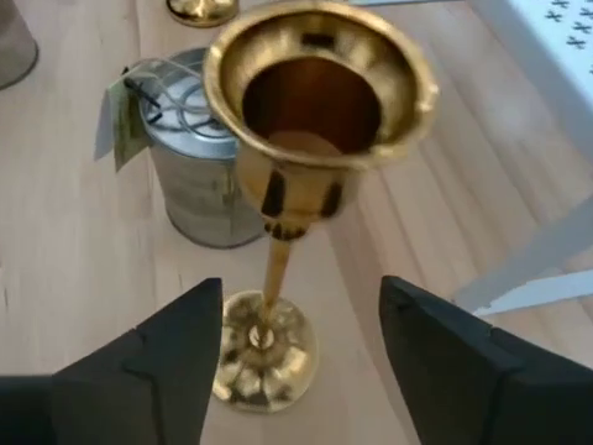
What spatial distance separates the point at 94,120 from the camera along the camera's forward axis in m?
0.289

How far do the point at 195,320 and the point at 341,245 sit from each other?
19.6cm

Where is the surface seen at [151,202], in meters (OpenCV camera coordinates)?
(-0.097, -0.014, 0.262)

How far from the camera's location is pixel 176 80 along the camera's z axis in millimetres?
195

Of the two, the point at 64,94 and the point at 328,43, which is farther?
the point at 64,94

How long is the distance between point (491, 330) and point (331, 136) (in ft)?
0.155

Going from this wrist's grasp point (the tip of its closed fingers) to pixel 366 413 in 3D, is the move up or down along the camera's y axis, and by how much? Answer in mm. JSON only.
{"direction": "down", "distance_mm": 84}

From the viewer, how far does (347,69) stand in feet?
0.220

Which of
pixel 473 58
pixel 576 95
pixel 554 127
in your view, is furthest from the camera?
pixel 473 58

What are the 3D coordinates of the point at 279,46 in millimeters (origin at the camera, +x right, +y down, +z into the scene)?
(-3, -29, 65)

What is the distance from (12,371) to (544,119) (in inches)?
16.33

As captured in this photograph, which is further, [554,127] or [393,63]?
[554,127]

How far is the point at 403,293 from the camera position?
0.095 meters

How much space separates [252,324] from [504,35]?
0.584 ft

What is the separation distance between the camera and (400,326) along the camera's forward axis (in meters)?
0.095

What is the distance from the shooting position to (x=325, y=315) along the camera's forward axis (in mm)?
243

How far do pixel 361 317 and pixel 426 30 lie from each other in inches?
11.19

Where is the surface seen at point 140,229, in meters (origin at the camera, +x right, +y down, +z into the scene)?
(-0.101, 0.004, 0.252)

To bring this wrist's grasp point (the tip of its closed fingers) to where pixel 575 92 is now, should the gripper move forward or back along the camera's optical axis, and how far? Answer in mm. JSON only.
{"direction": "forward", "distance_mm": 42}

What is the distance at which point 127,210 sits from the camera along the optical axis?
0.843 ft

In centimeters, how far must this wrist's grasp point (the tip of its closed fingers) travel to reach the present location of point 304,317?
12.9

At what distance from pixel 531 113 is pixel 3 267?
40.6 centimetres

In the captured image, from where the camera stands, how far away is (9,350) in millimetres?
208

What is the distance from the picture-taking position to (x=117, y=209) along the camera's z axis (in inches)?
10.10

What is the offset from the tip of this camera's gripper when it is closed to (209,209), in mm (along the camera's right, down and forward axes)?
(-49, -26, 101)

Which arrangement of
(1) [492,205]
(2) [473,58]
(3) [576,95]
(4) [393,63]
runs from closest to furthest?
(4) [393,63] → (3) [576,95] → (1) [492,205] → (2) [473,58]

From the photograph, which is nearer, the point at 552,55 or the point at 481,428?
the point at 481,428
